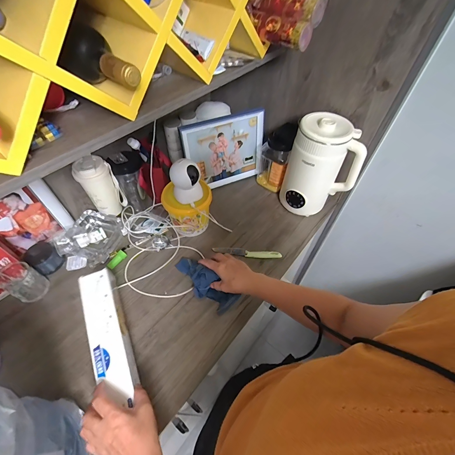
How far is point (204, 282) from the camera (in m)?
0.586
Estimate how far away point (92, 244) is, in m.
0.677
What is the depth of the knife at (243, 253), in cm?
70.5
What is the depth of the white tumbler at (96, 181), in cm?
70.3
